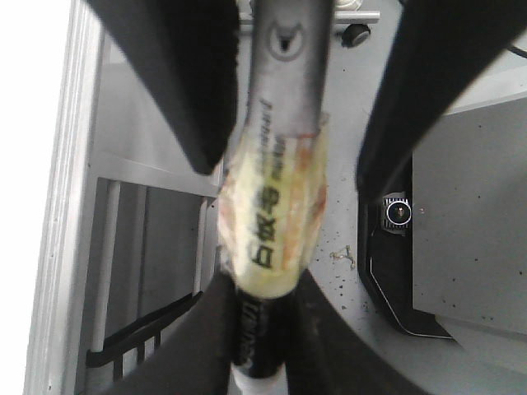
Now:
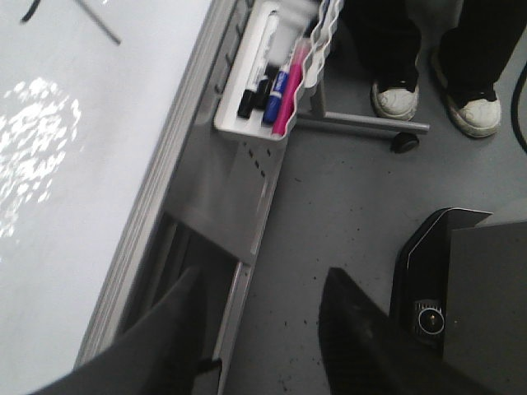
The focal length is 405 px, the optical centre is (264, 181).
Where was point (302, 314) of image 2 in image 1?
hidden
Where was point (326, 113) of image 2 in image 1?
hidden
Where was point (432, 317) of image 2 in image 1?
[400, 209]
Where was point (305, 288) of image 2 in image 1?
hidden
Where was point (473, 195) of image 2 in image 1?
hidden
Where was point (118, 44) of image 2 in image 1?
out of view
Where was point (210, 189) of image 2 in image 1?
[152, 133]
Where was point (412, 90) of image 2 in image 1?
out of view
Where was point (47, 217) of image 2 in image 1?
out of view
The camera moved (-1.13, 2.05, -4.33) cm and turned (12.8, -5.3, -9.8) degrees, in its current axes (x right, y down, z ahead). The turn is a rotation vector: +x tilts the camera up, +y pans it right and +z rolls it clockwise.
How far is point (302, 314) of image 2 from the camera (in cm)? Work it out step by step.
In image 1: hidden, so can't triangulate
Depth by eye ≈ 100.9 cm
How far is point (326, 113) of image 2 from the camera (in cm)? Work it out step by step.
In image 1: hidden, so can't triangulate
Depth by eye ≈ 108.9 cm
